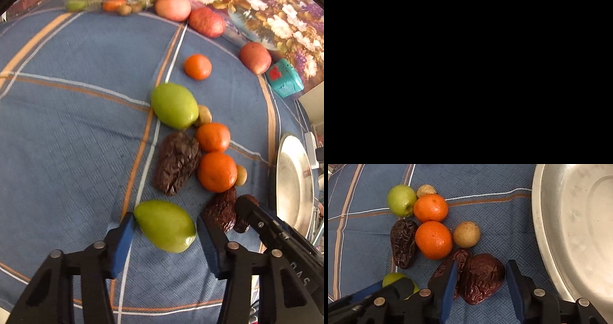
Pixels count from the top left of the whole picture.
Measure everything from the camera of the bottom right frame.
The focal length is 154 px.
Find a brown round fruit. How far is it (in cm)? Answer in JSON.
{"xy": [467, 233], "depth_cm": 13.1}
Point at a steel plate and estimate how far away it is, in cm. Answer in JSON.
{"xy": [605, 227], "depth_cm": 11.5}
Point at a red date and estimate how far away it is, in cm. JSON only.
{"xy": [482, 278], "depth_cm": 10.9}
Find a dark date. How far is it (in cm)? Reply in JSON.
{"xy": [403, 242], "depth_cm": 14.6}
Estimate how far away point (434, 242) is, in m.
0.127
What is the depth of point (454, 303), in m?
0.135
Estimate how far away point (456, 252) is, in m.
0.133
